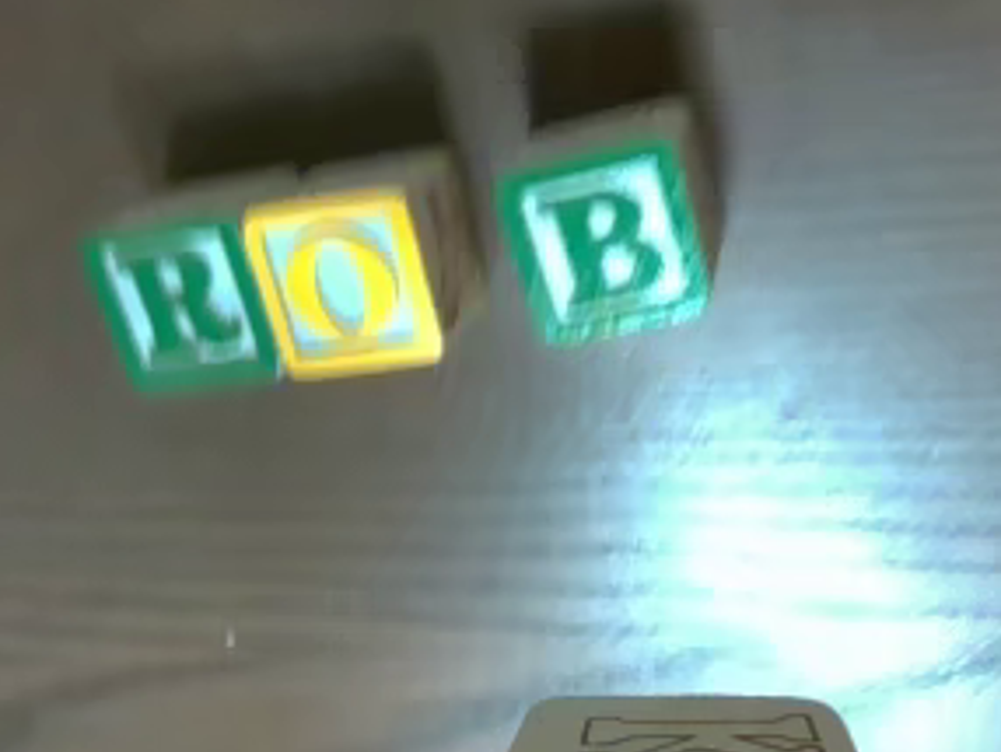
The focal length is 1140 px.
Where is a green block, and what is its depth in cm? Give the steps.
Location: (173, 278)
Endpoints: (157, 230), (206, 387)
Apparent size = √((206 - 157)² + (387 - 230)²) = 164 px
True size ≈ 2.8 cm
Distance from the camera = focal length × true size / apparent size = 1140 × 2.8 / 164 = 19.5 cm
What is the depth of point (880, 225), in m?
0.206
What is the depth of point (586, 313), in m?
0.188
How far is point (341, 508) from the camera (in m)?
0.246
